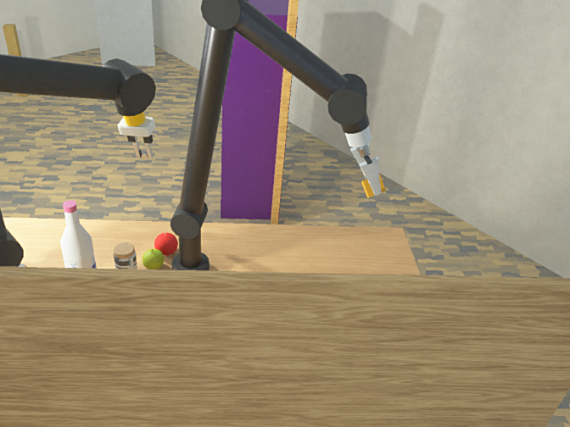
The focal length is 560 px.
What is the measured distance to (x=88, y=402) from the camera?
36.15 inches

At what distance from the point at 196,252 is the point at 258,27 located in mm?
657

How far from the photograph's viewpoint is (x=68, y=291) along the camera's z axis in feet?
2.51

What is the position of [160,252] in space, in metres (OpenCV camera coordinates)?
(-0.356, 0.113, 1.584)

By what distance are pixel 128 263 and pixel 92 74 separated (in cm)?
50.1

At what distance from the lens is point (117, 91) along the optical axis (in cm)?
140.4

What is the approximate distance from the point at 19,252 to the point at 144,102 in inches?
19.89

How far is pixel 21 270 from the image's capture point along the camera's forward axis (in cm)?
75.4

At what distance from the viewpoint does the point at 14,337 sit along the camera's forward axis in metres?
0.81

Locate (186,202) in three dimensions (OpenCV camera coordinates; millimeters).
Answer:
(-255, -29, 1428)

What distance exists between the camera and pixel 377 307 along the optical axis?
2.699 ft

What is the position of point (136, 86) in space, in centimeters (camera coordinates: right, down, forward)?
(-38.3, -32.5, 142.1)

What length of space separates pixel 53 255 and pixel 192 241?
1.440 feet

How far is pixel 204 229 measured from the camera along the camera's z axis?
176.5 centimetres

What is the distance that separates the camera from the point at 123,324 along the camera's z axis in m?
0.81

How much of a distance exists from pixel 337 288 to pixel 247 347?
0.584ft

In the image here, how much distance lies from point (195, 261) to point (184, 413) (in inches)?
25.28

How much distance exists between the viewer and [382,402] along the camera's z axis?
3.161ft
